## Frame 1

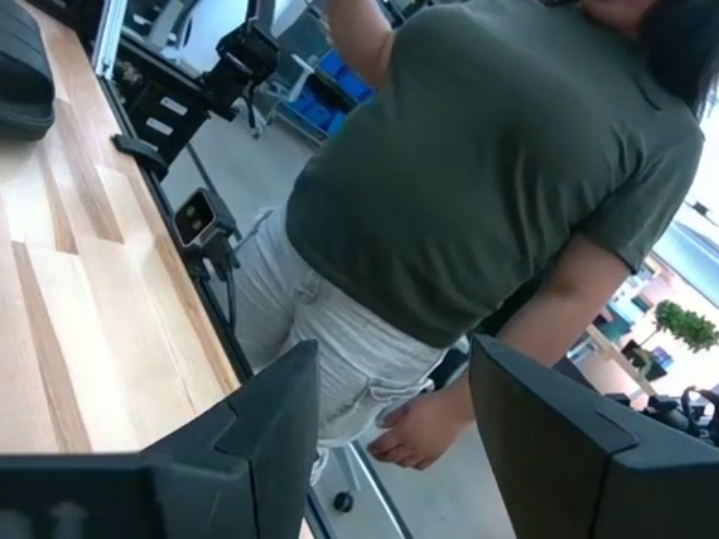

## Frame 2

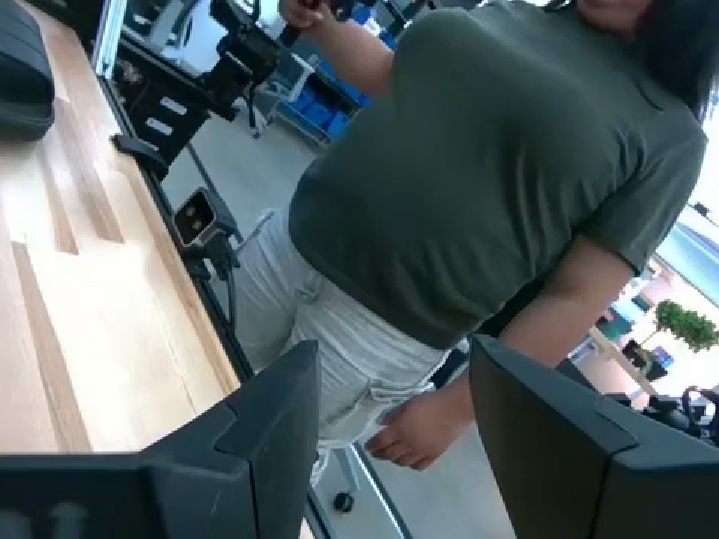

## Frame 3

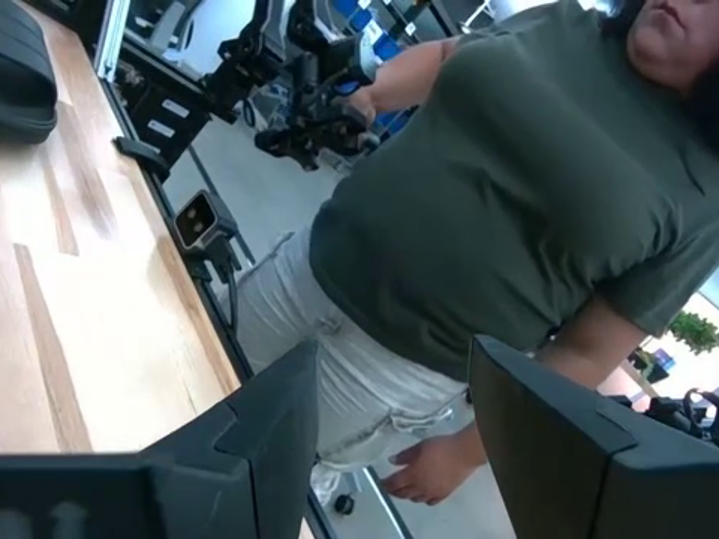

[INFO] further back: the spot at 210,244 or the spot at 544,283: the spot at 544,283
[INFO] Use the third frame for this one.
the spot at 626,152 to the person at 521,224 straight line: 0.124 m
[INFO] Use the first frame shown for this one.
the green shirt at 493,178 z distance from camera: 0.521 m
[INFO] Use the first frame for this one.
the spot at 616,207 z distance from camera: 0.522 m
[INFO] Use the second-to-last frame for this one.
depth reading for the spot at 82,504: 0.035 m
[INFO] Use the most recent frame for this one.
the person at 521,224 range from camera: 0.505 m
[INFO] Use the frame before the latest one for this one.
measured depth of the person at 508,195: 0.525 m
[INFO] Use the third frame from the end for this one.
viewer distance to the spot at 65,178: 0.364 m
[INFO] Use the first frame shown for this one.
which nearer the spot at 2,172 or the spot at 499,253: the spot at 2,172
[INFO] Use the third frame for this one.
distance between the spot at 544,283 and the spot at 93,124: 0.479 m
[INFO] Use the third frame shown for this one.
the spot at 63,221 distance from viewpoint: 0.329 m
